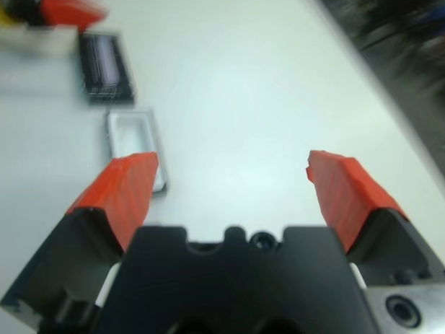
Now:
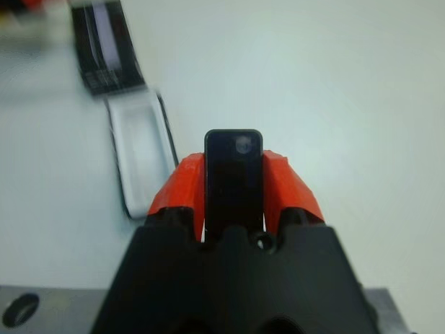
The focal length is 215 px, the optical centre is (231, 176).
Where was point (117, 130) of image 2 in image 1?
[113, 133]
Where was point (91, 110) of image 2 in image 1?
[86, 115]
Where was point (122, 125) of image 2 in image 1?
[118, 129]
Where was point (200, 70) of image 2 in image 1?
[180, 97]
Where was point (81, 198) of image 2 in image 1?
[73, 184]
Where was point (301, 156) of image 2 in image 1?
[251, 167]
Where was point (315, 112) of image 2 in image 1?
[261, 138]
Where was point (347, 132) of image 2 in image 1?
[282, 154]
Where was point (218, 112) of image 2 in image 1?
[192, 129]
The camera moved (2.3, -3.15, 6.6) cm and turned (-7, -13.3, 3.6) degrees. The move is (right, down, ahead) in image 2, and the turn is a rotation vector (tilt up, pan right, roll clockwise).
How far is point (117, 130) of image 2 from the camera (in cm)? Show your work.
Match in image 1: (113, 133)
Lens distortion: small
Without the rotation = (113, 133) rotated by (7, 13.3, -3.6) degrees = (166, 116)
Disparity in x = 166 - 117 = 49 px
Pixels from centre = 166 - 231 = -65 px
Depth = (focal length * move right - pixels from centre * move ahead) / disparity = (215 * 2.3 - (-65) * 6.6) / 49 = (494.5 - (-429)) / 49 = 923.5 / 49 = 18.8 cm
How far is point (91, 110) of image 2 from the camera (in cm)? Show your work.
Match in image 1: (86, 115)
Lens distortion: small
Without the rotation = (86, 115) rotated by (7, 13.3, -3.6) degrees = (142, 102)
Disparity in x = 142 - 91 = 51 px
Pixels from centre = 142 - 231 = -89 px
Depth = (focal length * move right - pixels from centre * move ahead) / disparity = (215 * 2.3 - (-89) * 6.6) / 51 = (494.5 - (-587.4)) / 51 = 1081.9 / 51 = 21.2 cm
